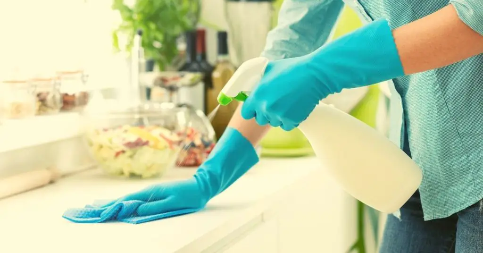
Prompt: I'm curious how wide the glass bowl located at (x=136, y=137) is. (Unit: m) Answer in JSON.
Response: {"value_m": 0.20}

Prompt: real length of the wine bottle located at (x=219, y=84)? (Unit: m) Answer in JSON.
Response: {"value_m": 0.26}

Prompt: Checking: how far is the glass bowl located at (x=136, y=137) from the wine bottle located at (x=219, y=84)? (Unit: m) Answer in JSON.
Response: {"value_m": 0.43}

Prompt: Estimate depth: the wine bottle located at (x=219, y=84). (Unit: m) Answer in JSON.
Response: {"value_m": 2.16}

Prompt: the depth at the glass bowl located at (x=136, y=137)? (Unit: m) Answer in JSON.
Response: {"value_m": 1.77}

